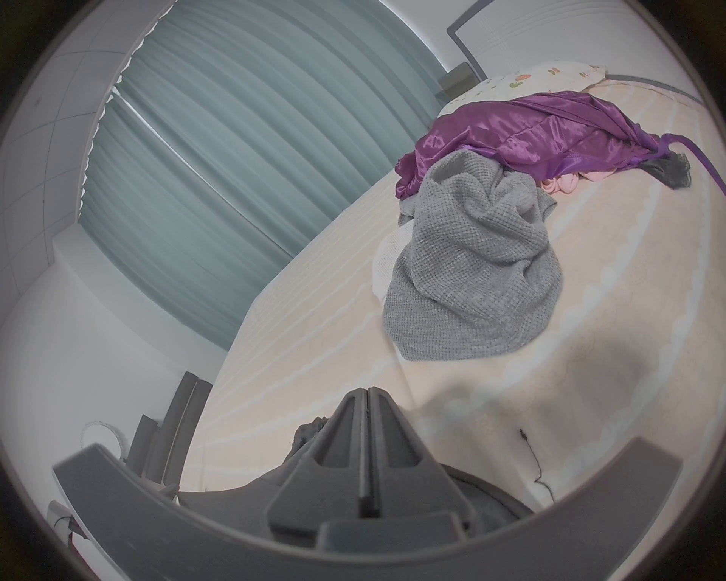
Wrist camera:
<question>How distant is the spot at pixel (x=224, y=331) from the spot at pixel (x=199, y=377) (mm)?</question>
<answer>607</answer>
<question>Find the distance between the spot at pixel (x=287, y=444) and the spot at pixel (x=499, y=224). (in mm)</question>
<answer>339</answer>
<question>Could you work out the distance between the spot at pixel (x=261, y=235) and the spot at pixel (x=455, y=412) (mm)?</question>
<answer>1547</answer>
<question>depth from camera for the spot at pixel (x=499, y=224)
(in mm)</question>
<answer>116</answer>
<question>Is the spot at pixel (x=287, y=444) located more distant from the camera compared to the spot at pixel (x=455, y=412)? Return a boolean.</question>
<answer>true</answer>
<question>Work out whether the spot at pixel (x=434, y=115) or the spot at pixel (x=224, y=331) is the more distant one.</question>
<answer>spot at pixel (x=224, y=331)</answer>
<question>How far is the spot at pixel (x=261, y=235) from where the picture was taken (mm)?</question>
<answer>1335</answer>
